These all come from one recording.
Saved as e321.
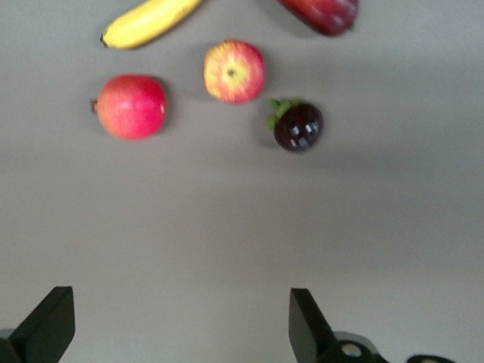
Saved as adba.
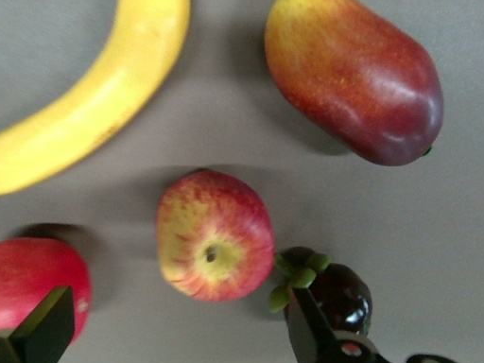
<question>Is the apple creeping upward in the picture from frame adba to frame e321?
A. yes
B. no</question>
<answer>A</answer>
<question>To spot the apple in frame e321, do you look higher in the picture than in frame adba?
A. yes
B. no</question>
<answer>A</answer>
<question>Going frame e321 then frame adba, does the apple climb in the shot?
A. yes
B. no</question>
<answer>B</answer>
